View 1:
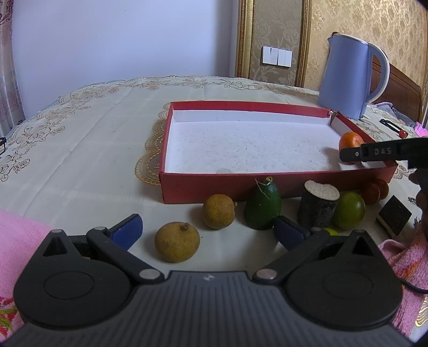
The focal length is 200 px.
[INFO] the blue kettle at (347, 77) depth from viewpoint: 381 millimeters
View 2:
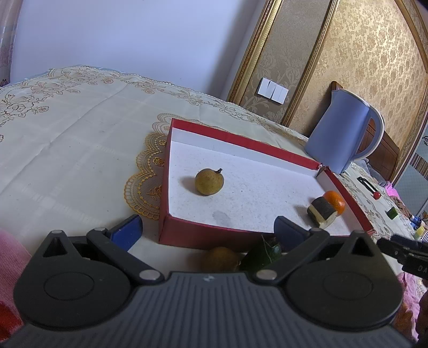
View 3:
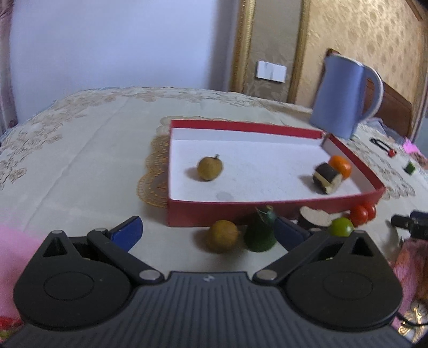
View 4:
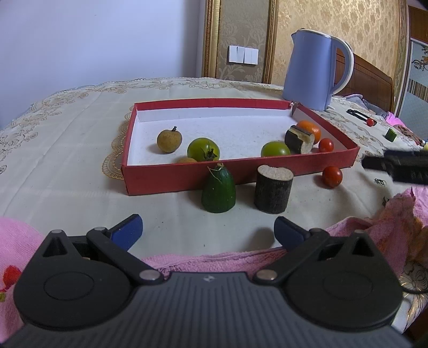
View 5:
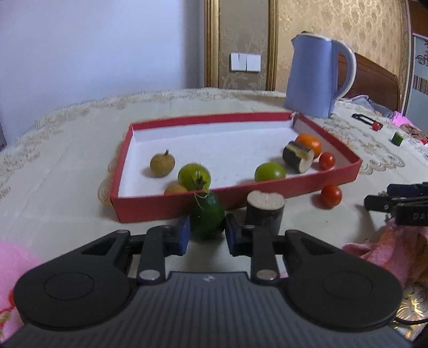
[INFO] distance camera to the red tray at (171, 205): 169 millimeters
